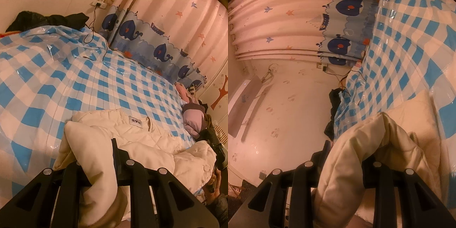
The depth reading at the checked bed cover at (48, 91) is 29.9 cm.
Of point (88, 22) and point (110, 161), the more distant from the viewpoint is point (88, 22).
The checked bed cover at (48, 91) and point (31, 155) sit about 21.3 cm from each other.
